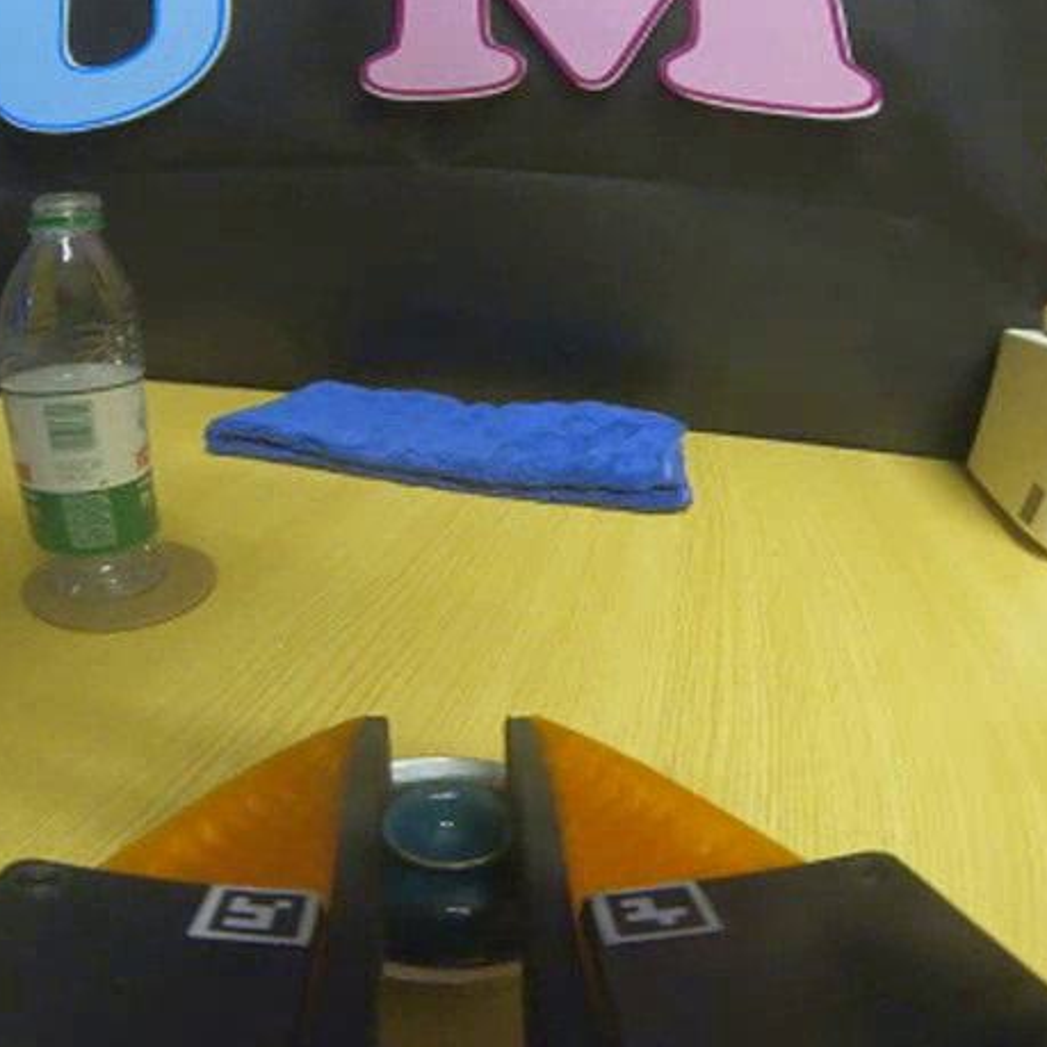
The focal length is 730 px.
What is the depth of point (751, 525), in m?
0.46
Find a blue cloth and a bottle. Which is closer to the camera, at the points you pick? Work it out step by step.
Blue cloth: at (534, 450), depth ≈ 54.2 cm
Bottle: at (67, 359), depth ≈ 28.7 cm
Depths: 28.7 < 54.2
Closer: bottle
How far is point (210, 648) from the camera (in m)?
0.32
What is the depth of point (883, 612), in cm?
34.3
